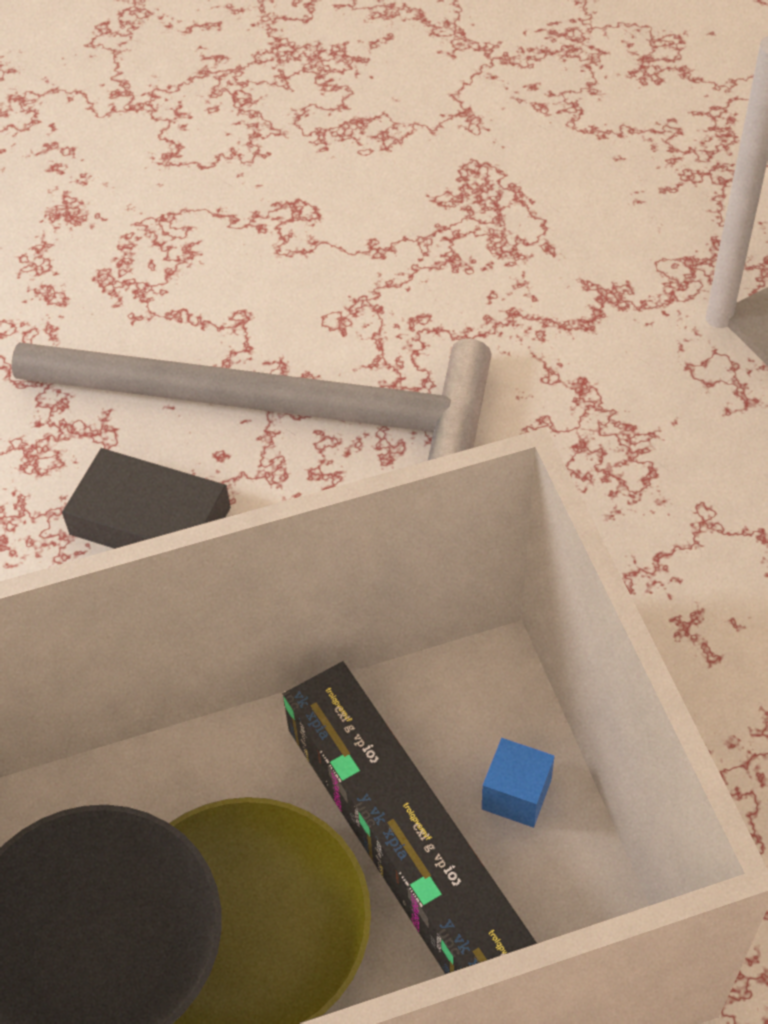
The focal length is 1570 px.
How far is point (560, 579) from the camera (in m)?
0.819
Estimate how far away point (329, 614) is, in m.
0.858
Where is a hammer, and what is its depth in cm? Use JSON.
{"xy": [280, 390], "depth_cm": 101.2}
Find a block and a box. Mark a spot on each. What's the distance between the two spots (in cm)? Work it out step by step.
Block: pixel (517, 782), depth: about 83.7 cm
Box: pixel (139, 501), depth: about 96.1 cm
Gap across the image: about 26.7 cm
Depth gap = 96.1 - 83.7 = 12.4 cm
Total distance = sqrt(gap across the image^2 + depth gap^2) = sqrt(26.7^2 + 12.4^2) = 29.4 cm
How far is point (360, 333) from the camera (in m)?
1.070
